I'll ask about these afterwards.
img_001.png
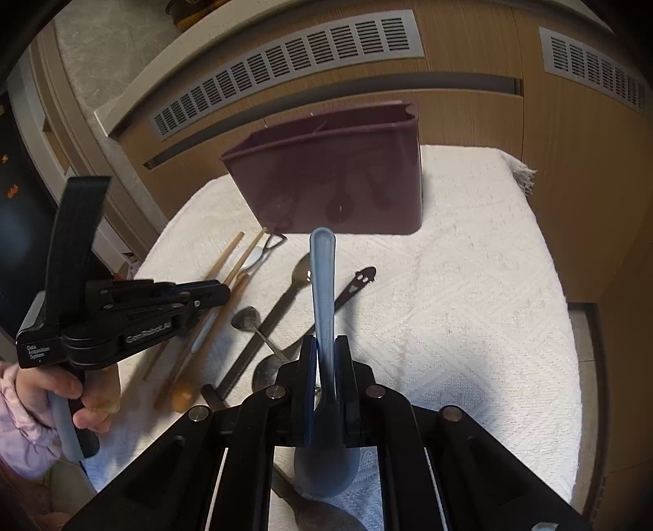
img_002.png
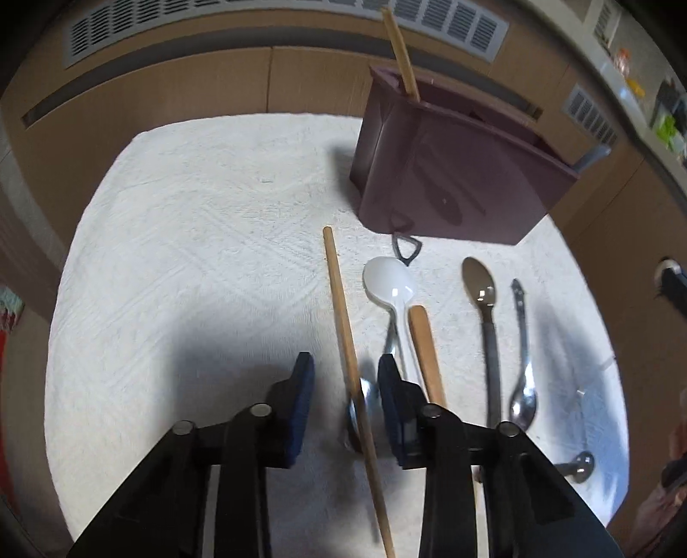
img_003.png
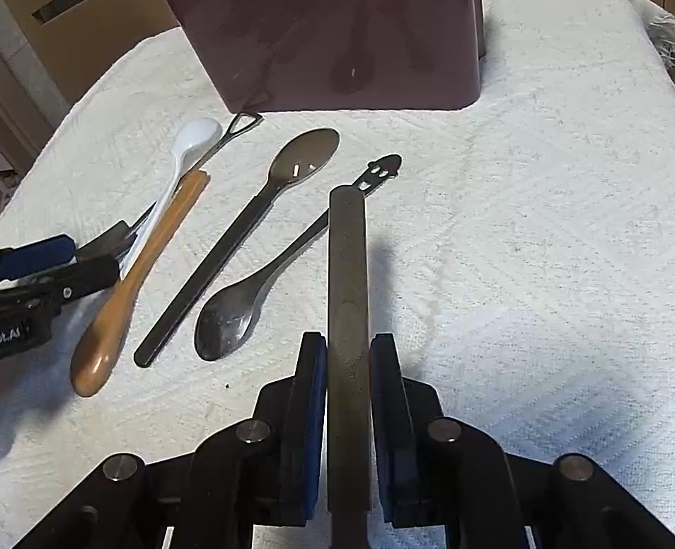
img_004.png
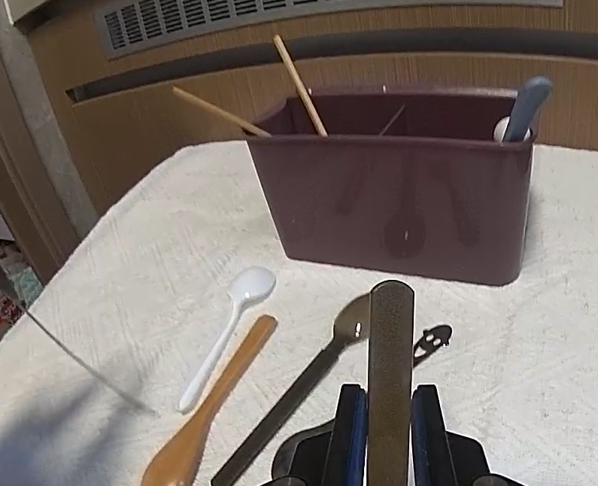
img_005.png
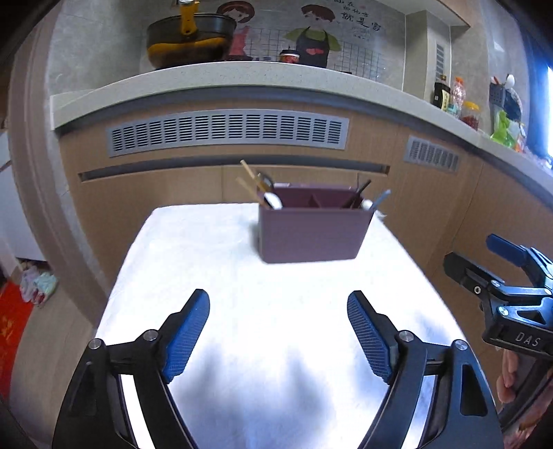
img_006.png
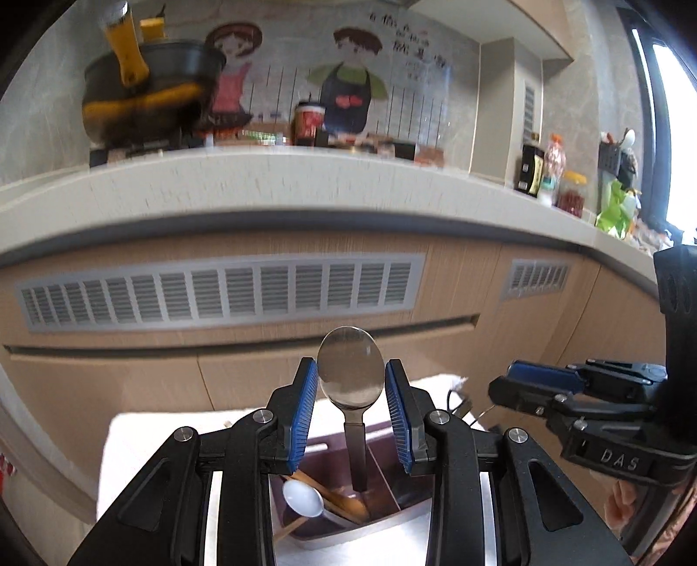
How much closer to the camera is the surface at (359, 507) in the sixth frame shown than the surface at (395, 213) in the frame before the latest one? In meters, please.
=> 0.403 meters.
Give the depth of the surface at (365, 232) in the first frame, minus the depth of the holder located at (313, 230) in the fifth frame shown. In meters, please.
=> -0.081 meters.
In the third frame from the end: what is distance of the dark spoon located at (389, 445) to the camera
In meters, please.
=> About 0.106 meters.
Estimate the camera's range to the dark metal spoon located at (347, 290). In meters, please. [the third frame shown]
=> About 0.130 meters.
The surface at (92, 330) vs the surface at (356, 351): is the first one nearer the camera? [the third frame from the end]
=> No.
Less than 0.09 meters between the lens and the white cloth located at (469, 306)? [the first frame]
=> No.
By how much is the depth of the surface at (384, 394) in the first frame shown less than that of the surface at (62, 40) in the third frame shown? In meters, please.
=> 0.477 meters.
